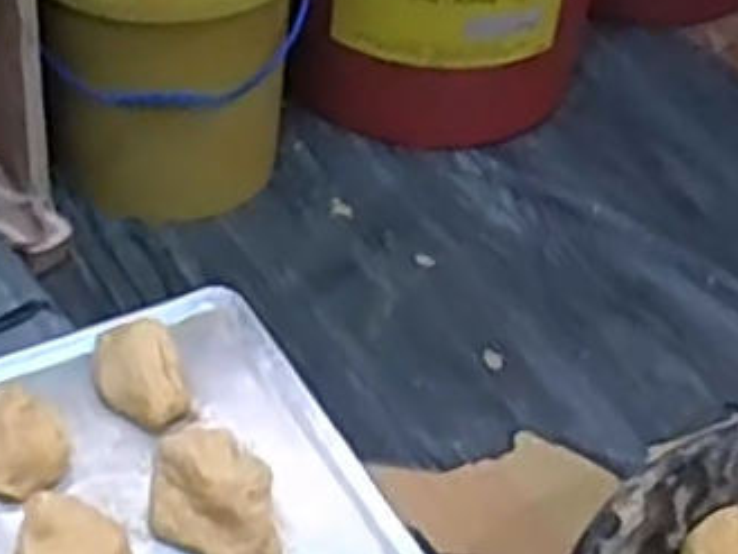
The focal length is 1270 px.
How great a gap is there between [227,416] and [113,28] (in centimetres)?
72.5

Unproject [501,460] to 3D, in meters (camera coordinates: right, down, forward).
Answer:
(0.122, 0.168, 1.181)

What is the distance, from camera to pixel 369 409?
1.20m

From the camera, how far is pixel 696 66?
167.2 centimetres

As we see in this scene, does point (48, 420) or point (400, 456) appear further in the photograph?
point (400, 456)

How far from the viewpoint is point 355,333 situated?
1.25 m

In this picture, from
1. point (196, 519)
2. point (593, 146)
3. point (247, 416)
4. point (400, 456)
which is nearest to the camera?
point (196, 519)

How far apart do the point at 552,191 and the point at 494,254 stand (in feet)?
0.45

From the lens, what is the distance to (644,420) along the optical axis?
1.24 metres

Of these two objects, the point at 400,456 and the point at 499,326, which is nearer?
the point at 400,456

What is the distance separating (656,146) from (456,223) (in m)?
0.30

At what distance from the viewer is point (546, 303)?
1.35m

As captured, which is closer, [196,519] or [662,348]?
[196,519]

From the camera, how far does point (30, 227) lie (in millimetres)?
1263

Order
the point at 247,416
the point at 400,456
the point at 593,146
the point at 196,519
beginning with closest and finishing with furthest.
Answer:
the point at 196,519 → the point at 247,416 → the point at 400,456 → the point at 593,146

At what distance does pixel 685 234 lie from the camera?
1423 mm

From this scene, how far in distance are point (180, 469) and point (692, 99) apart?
1.21 metres

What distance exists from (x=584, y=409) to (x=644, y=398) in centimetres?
6.3

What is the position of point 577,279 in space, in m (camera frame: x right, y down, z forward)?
(0.225, 0.002, 1.371)

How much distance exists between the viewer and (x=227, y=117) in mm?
1334

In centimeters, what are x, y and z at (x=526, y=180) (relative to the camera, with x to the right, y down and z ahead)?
(18.4, -11.3, 147.6)

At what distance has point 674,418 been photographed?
1240mm

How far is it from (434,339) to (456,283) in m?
0.09
